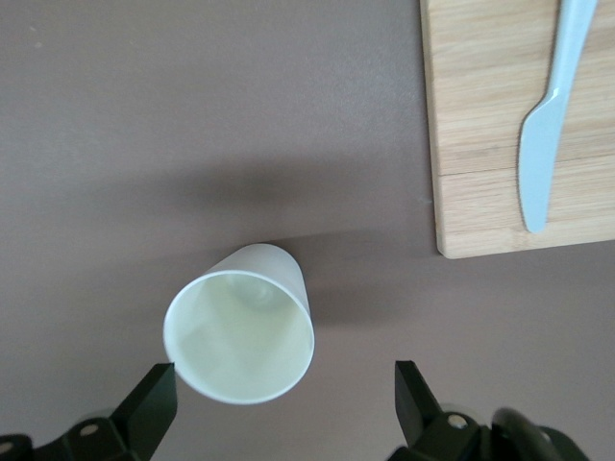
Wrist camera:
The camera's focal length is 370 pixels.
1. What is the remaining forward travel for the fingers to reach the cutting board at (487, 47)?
approximately 0.06m
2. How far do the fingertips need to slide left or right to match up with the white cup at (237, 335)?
left by 0.03m
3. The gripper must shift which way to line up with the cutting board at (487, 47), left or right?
right
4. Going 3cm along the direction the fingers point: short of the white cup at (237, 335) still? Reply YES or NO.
YES
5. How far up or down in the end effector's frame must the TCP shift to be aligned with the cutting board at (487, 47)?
up by 0.16m
